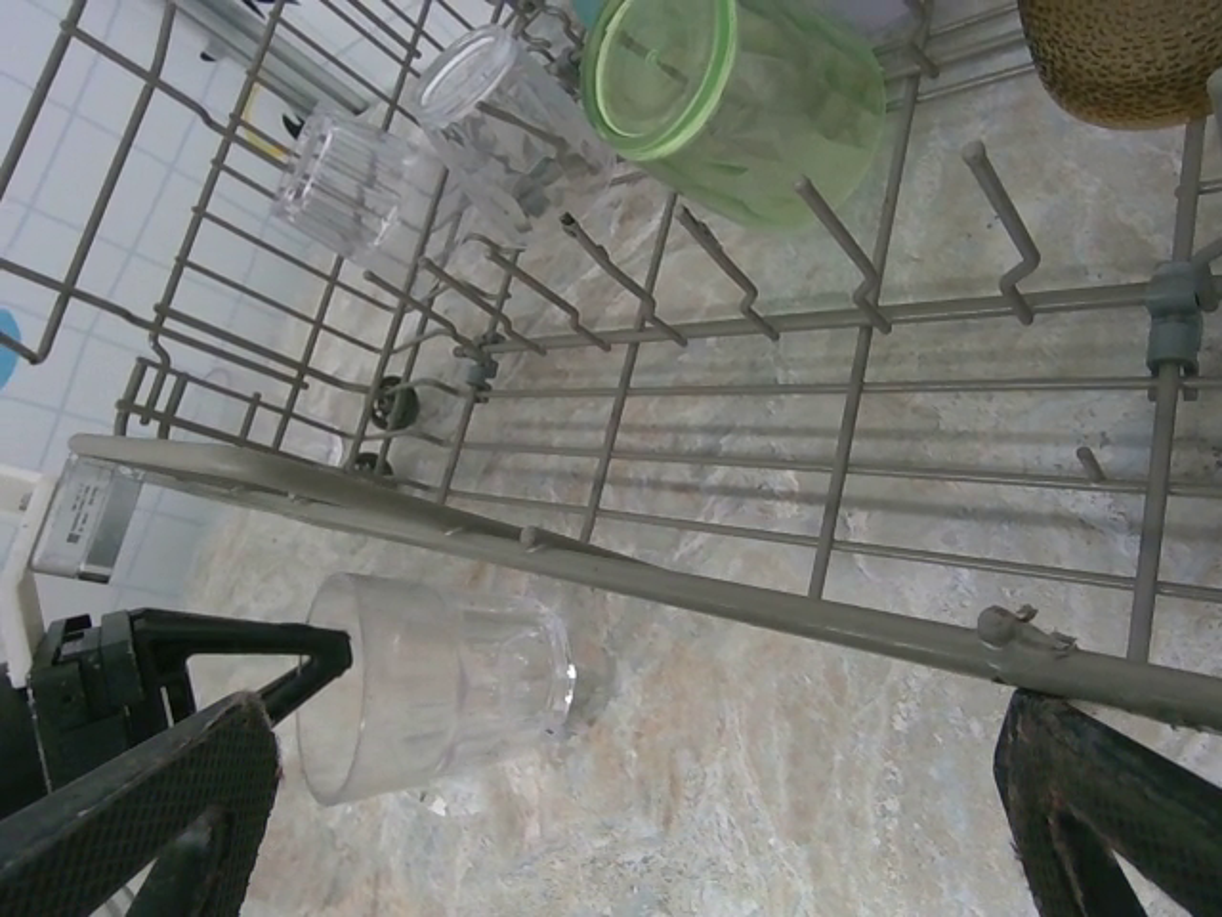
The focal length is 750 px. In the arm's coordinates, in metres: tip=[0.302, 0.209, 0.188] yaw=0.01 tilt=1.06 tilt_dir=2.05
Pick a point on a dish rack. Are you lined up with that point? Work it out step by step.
Dish rack: pixel (243, 467)
Where the gripper would land if lowered vertically: (1014, 775)
Gap right in the image ≈ -0.076 m
Gap up in the image ≈ 0.050 m
Image right, in the arm's axes = (cos(yaw), sin(yaw)) = (cos(0.01), sin(0.01)) = (1.000, 0.010)
Image up, in the arm's axes = (-sin(yaw), cos(yaw)) = (-0.010, 1.000)
Move = gap right × image right + gap up × image up = -0.076 × (1.000, 0.010) + 0.050 × (-0.010, 1.000) = (-0.076, 0.049) m
Goal = tip + move = (0.302, 0.209) + (-0.076, 0.049) = (0.226, 0.258) m
Length of the move = √((-0.076)² + 0.049²) = 0.090 m
Lined up (within 0.02 m)? 0.090 ≥ 0.02, so no
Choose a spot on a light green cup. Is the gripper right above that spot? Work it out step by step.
Light green cup: pixel (732, 96)
Where the gripper would land if lowered vertically: (1014, 775)
Gap right in the image ≈ -0.014 m
Gap up in the image ≈ 0.192 m
Image right, in the arm's axes = (cos(yaw), sin(yaw)) = (cos(0.01), sin(0.01)) = (1.000, 0.010)
Image up, in the arm's axes = (-sin(yaw), cos(yaw)) = (-0.010, 1.000)
Move = gap right × image right + gap up × image up = -0.014 × (1.000, 0.010) + 0.192 × (-0.010, 1.000) = (-0.016, 0.192) m
Goal = tip + move = (0.302, 0.209) + (-0.016, 0.192) = (0.286, 0.401) m
Length of the move = √((-0.016)² + 0.192²) = 0.193 m
Lined up (within 0.02 m)? 0.193 ≥ 0.02, so no
